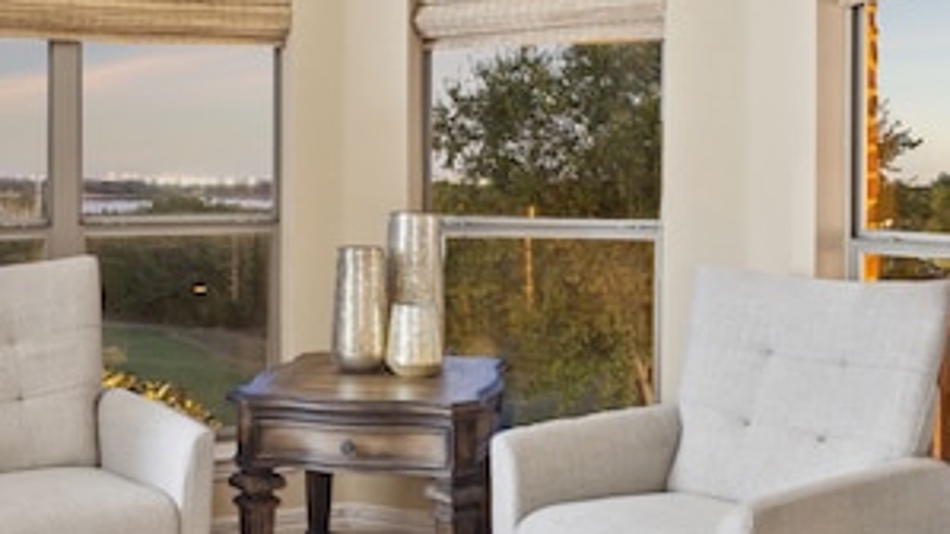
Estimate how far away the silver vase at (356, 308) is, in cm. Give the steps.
Edge pixels: (364, 244), (358, 372)
True span ≈ 36.6 cm
Span in the image = sqrt((364 - 358)^2 + (372 - 244)^2) = 128 px
Focal length ≈ 1220 px
Depth = focal length * true span / span in the image = 1220 * 36.6 / 128 = 348.8 cm
